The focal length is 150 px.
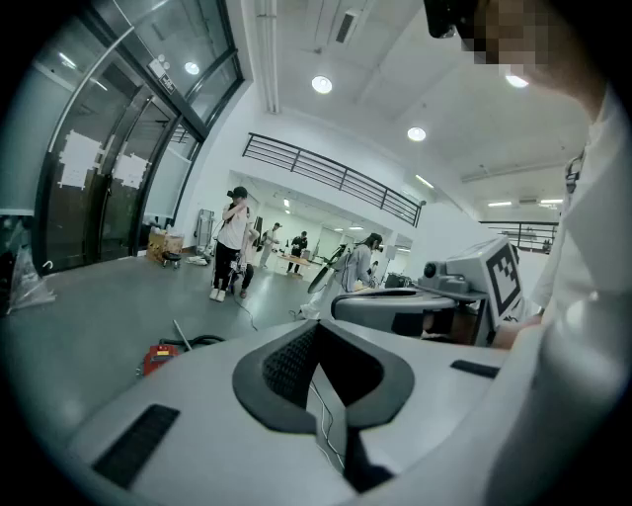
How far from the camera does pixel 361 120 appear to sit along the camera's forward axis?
3.58m

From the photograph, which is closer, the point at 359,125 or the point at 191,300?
the point at 191,300

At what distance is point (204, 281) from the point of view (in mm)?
2102

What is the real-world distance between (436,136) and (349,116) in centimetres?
275.5

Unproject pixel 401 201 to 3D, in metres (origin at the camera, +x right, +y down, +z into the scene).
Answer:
(3.083, -1.766, 4.919)

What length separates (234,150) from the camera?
3.25 metres

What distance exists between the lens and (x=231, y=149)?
3.10 m

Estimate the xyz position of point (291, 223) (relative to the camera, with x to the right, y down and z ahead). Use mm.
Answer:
(-1117, -1103, 6376)

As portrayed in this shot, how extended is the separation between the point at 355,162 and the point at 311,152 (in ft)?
4.81

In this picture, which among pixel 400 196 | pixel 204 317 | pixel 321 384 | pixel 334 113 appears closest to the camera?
pixel 321 384

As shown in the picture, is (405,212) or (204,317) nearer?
(204,317)

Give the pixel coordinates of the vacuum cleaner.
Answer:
(159,357)

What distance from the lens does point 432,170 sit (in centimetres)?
433.9

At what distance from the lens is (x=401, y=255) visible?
5.95m

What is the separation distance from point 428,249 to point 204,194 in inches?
257.55

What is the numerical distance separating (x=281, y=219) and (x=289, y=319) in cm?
493.9

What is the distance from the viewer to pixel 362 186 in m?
4.48

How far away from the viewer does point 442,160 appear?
3.75 metres
